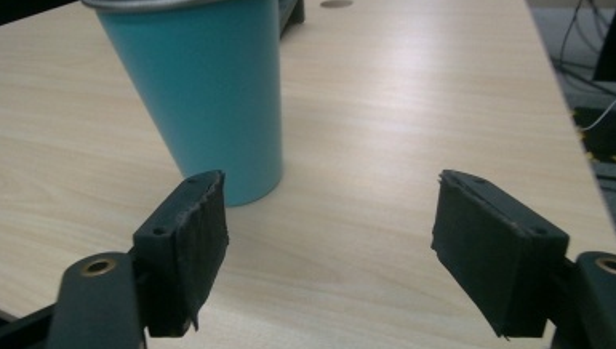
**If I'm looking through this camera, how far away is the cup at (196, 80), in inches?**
5.6 inches

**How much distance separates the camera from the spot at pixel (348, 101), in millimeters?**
288 millimeters

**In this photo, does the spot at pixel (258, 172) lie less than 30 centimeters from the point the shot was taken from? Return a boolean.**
true

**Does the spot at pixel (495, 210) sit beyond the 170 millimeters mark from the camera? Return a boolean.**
false

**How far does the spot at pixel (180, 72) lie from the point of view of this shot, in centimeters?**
13.8 centimeters

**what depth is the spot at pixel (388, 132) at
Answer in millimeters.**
250 millimeters

